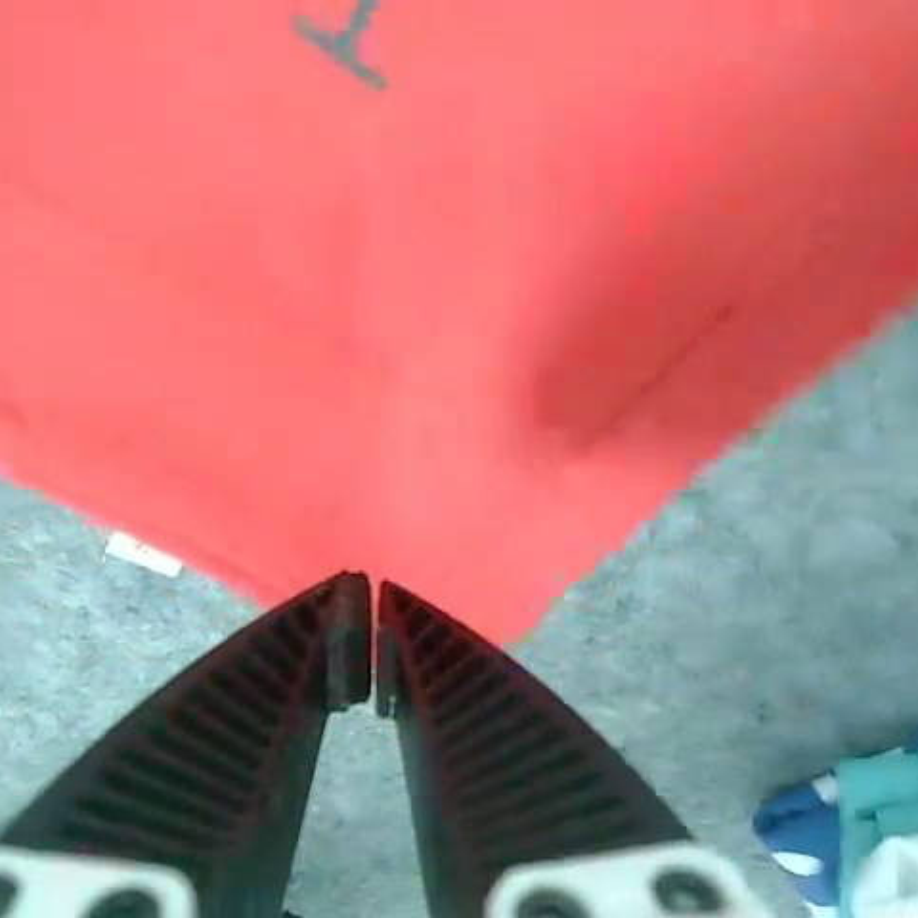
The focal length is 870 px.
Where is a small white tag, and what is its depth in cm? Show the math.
Position in the image: (125, 546)
Endpoints: (110, 541), (181, 569)
Apparent span = sqrt((181 - 110)**2 + (569 - 541)**2) = 76 px
Physical span ~ 1.8 cm
Distance = focal length * physical span / apparent span = 870 * 1.8 / 76 = 20.6 cm
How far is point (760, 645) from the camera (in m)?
0.217
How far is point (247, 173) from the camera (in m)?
0.163
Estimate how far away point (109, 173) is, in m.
0.165
